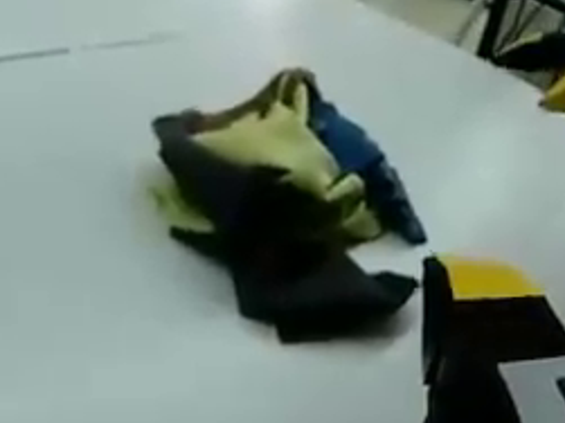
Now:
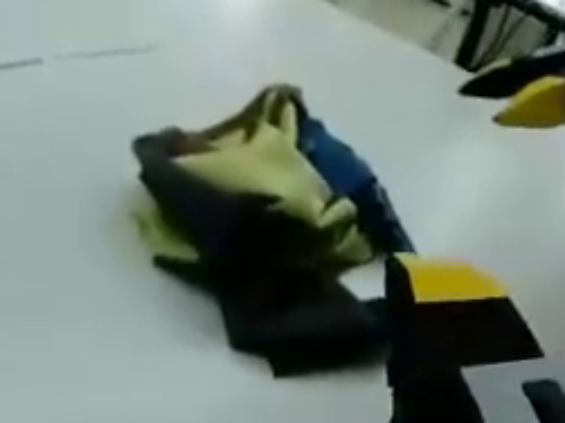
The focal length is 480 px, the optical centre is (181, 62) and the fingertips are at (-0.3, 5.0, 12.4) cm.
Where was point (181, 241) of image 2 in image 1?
[197, 215]
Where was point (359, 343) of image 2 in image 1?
[365, 314]
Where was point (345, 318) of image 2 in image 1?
[352, 290]
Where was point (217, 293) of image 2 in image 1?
[230, 264]
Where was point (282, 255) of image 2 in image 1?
[292, 228]
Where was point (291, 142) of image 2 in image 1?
[302, 122]
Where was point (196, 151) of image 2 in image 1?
[213, 129]
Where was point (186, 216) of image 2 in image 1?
[203, 192]
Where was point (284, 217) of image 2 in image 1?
[293, 188]
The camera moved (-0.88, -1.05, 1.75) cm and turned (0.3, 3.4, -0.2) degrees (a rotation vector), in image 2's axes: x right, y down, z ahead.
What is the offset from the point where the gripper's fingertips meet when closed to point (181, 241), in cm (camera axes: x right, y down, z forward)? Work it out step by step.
In image 1: (197, 215)
Lens distortion: too large to triangulate
Depth by eye ≈ 29.7 cm
Right of the camera ≈ 0.0 cm
Down from the camera ≈ 11.7 cm
Offset = (right, down, depth) - fingertips = (0.0, 11.7, 29.7) - (-0.3, 5.0, 12.4) = (0.3, 6.7, 17.3) cm
Is that point where the fingertips would close? no
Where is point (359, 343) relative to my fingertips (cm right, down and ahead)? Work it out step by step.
In image 1: (365, 314)
Lens distortion: too large to triangulate
Depth by eye ≈ 23.4 cm
Right of the camera ≈ 10.5 cm
Down from the camera ≈ 16.7 cm
Offset = (right, down, depth) - fingertips = (10.5, 16.7, 23.4) - (-0.3, 5.0, 12.4) = (10.8, 11.7, 11.0) cm
Is that point where the fingertips would close? no
